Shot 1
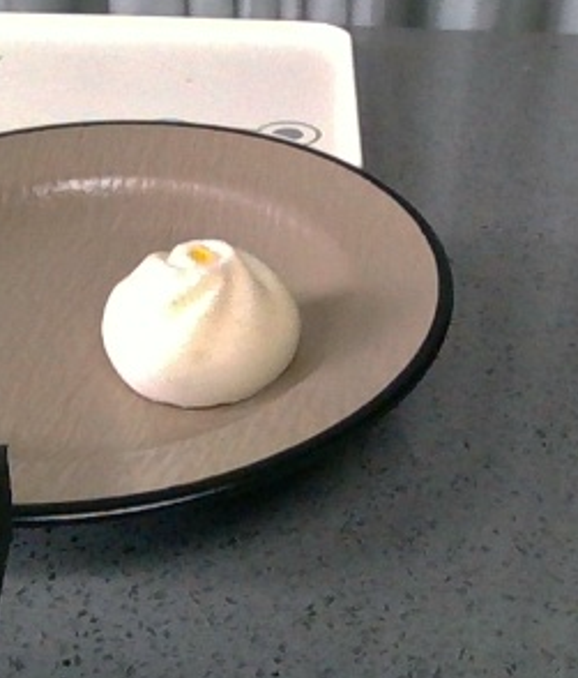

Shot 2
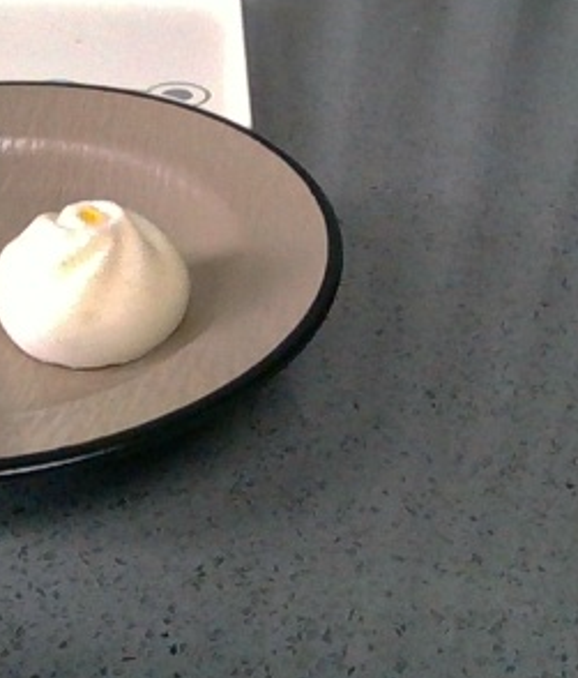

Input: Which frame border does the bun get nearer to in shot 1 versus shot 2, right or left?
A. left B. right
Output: B. right
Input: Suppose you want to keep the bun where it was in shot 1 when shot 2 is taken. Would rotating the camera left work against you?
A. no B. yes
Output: A. no
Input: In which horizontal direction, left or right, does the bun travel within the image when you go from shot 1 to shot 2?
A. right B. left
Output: B. left
